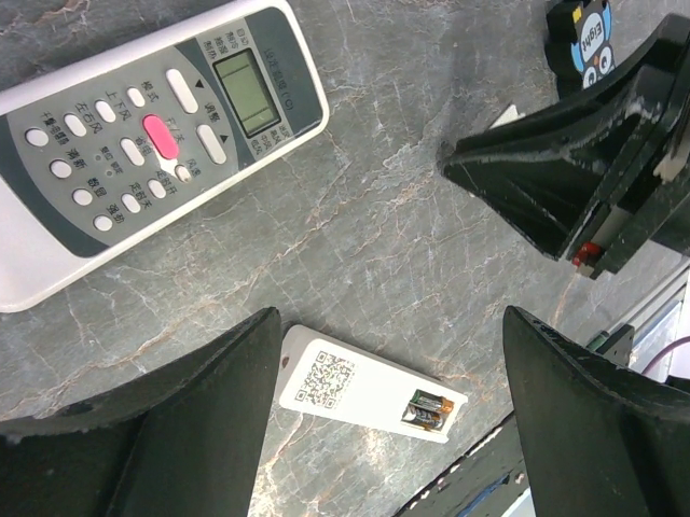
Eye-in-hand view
pixel 278,137 distance from lens: 180 millimetres.
sensor-to-pixel 207,361 distance: 103 millimetres.
pixel 477,420 range from camera: 363 millimetres.
